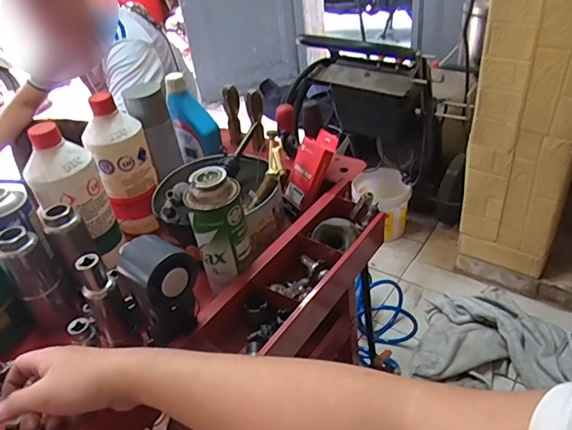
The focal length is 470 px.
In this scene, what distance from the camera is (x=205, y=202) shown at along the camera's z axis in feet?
1.778

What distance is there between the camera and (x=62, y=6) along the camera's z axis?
142.0 cm

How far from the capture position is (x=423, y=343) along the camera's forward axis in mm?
1325

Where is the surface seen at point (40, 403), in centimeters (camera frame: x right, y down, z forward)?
(-21.5, 16.5, 41.1)

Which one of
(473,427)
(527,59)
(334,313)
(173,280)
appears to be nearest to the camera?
(473,427)

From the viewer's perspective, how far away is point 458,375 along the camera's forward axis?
121.0 centimetres

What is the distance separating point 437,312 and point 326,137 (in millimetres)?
839

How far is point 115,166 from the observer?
0.704 meters

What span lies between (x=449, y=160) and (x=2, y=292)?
1.468m

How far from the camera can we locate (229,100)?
87.3 centimetres

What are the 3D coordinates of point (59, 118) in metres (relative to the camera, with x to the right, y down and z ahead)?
(-0.798, -0.340, 1.651)

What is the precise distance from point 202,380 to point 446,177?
142.2cm

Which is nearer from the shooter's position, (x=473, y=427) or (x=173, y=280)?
(x=473, y=427)

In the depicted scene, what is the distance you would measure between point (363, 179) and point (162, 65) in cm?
83.8

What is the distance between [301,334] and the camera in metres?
0.585

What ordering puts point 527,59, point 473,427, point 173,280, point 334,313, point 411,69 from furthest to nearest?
point 411,69 → point 527,59 → point 334,313 → point 173,280 → point 473,427

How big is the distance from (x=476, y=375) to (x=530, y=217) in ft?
1.505

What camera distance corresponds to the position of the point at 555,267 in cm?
144.6

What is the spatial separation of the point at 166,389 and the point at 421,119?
1.263 meters

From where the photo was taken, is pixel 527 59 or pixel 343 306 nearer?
pixel 343 306

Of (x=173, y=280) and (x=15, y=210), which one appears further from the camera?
(x=15, y=210)

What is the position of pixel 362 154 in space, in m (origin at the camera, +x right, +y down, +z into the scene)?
(0.302, -0.238, 1.849)

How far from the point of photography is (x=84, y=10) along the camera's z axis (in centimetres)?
137.4
